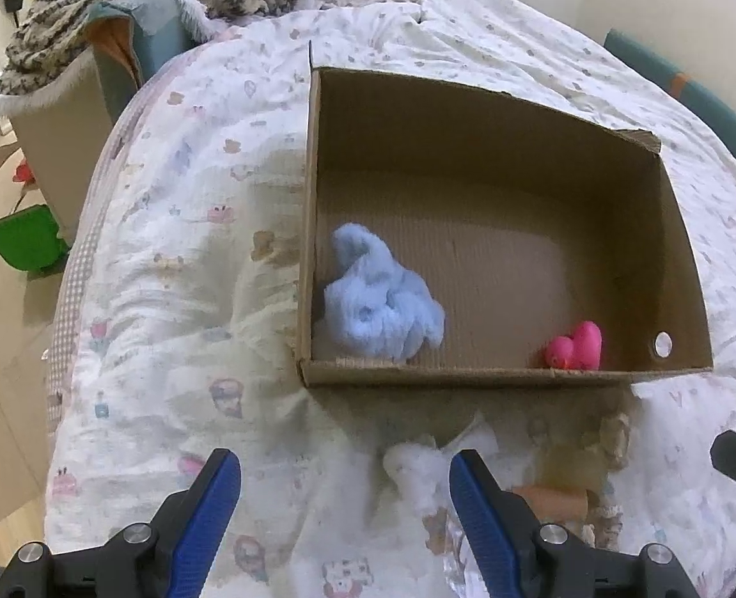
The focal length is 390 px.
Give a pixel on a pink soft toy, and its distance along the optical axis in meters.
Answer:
(577, 347), 0.257 meters

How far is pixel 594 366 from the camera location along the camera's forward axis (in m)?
0.249

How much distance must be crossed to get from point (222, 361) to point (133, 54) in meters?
0.425

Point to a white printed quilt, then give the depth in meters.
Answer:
(196, 312), 0.270 meters

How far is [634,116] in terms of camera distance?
0.729m

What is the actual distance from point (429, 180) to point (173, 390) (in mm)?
254

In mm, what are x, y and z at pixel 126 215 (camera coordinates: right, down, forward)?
(-202, -78, 284)

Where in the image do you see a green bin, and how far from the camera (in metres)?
(27,235), 0.745 metres

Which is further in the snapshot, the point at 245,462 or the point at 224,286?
the point at 224,286

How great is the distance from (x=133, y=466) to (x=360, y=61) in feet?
2.598

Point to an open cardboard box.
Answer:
(689, 274)

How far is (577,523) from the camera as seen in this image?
0.610 feet

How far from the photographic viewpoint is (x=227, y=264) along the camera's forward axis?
0.293m

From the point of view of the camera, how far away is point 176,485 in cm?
19.0

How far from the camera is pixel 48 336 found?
763 mm

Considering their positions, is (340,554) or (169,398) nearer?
(340,554)

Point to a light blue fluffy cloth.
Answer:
[382, 306]

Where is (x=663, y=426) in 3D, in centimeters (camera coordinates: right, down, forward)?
(24.1, 9.2, 24.0)

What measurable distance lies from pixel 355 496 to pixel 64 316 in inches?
11.58

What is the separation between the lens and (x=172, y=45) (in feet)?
1.501

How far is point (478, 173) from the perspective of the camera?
0.317 meters

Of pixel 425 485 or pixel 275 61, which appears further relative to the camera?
pixel 275 61
